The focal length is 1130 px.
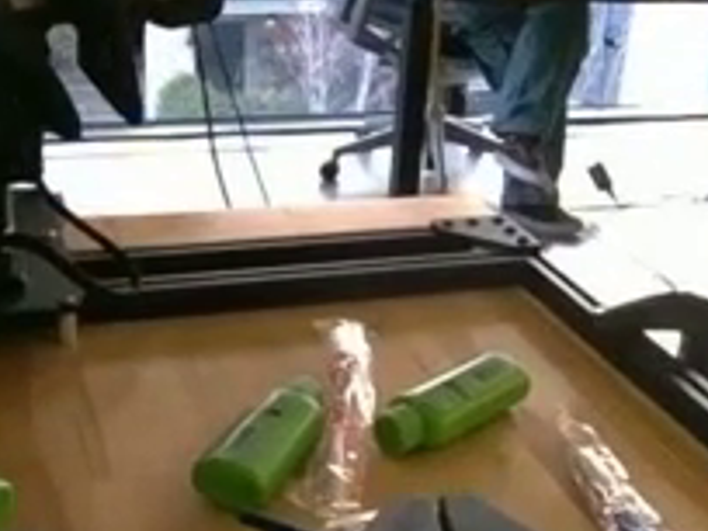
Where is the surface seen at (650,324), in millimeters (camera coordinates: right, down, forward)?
(181, 37, 684)

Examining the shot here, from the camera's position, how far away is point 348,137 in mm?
3623

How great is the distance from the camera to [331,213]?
0.86m

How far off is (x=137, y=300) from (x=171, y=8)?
9.22 inches

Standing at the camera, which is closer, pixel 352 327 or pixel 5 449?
pixel 5 449

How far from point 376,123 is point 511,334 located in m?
3.04

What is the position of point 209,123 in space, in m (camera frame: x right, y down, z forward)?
(-0.455, -0.444, 3.572)

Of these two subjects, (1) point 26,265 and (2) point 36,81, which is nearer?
(2) point 36,81

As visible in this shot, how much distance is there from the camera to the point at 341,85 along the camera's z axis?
373.0 centimetres

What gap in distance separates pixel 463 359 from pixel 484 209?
0.730 feet

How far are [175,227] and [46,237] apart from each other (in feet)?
0.40

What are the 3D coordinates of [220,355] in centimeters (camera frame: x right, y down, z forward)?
(-7.9, 5.4, 66.1)

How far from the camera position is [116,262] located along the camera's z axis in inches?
28.98

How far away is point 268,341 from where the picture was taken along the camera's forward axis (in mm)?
679

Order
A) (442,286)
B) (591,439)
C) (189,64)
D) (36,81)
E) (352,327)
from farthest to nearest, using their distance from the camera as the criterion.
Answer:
(189,64), (442,286), (352,327), (591,439), (36,81)

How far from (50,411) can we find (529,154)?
2.74m

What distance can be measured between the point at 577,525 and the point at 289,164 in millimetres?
3044

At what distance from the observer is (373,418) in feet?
1.92

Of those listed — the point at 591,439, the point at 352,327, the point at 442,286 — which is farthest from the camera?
the point at 442,286

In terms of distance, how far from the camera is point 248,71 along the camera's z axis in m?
3.66

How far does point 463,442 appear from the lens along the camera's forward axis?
584mm

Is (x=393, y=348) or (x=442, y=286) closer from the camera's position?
(x=393, y=348)

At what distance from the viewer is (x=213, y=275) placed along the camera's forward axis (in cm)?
73.3
